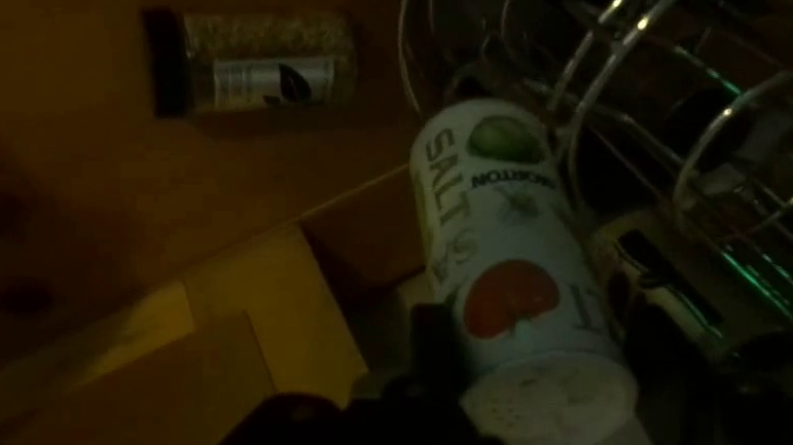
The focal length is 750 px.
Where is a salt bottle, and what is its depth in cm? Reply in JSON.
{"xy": [497, 199], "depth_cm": 17.7}
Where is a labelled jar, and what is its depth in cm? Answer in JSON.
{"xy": [271, 62], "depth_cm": 32.1}
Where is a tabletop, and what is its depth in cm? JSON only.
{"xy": [82, 159], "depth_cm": 36.1}
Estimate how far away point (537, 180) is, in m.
0.185
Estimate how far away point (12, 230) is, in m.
0.370
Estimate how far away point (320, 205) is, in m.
0.435
